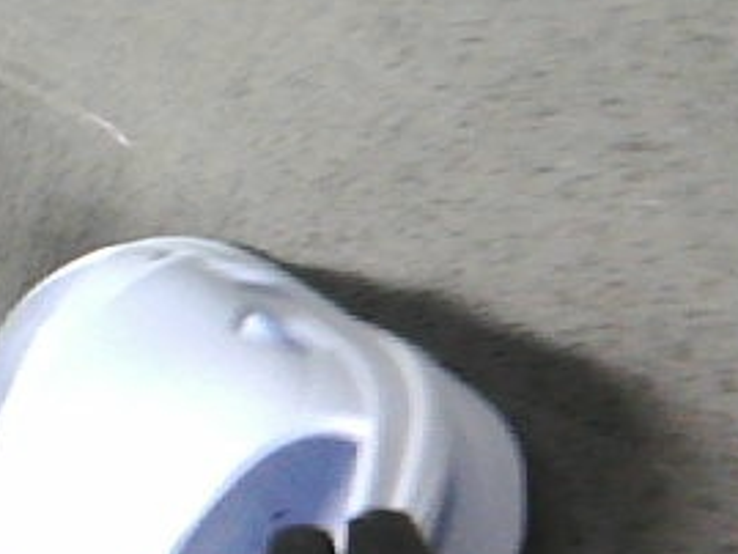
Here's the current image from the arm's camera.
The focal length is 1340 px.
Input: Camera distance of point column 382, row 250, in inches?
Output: 15.5 inches or so.
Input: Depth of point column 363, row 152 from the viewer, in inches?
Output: 16.5 inches, roughly.
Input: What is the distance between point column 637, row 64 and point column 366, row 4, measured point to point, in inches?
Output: Approximately 5.2 inches.
